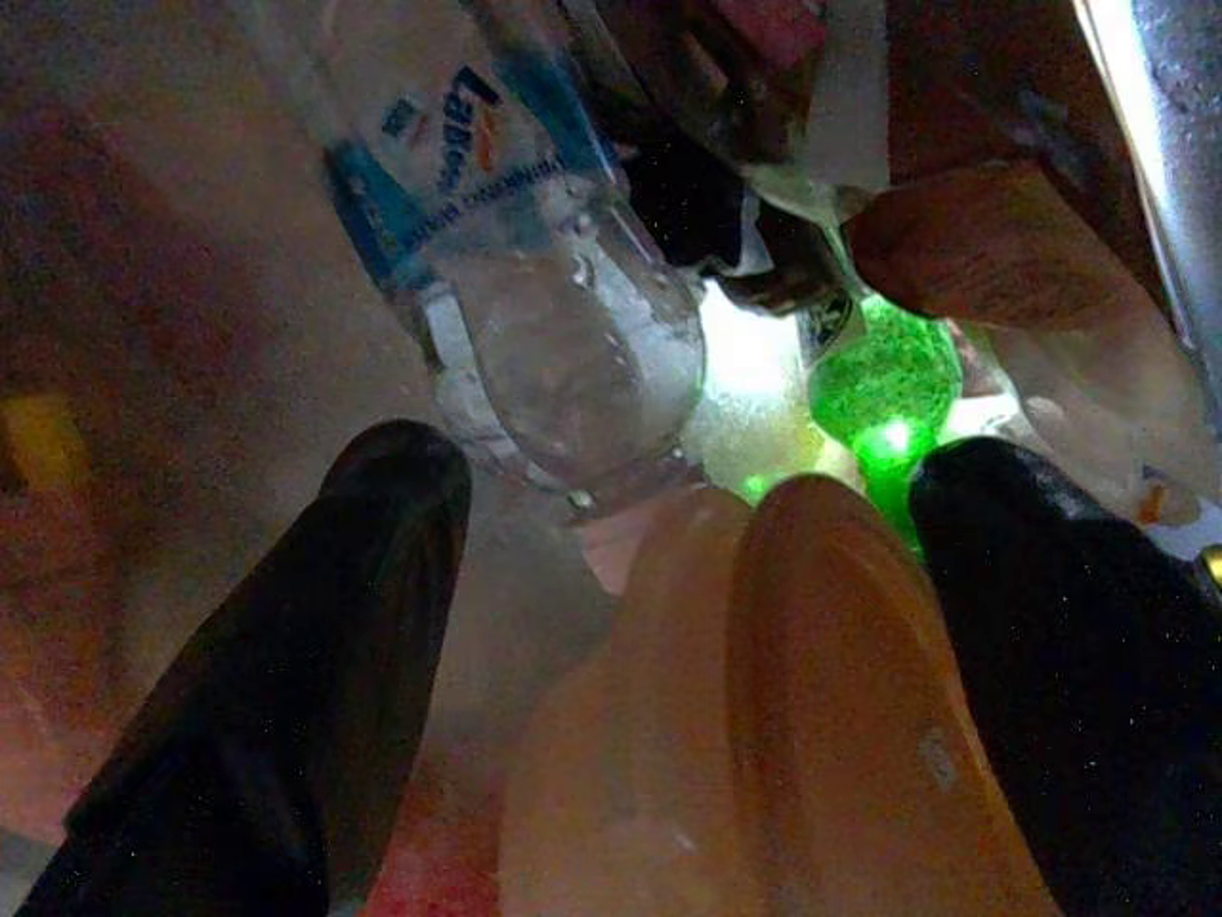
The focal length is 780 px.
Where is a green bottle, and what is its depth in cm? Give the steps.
Position in the image: (884, 373)
Endpoints: (808, 393), (937, 433)
Span in pixels = √((937 - 808)² + (433 - 393)²) = 135 px
True span ≈ 6.1 cm
Distance from the camera = focal length × true span / span in pixels = 780 × 6.1 / 135 = 35.2 cm
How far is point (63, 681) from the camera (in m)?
0.20
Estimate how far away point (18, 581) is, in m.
0.19
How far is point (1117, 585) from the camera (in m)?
0.07
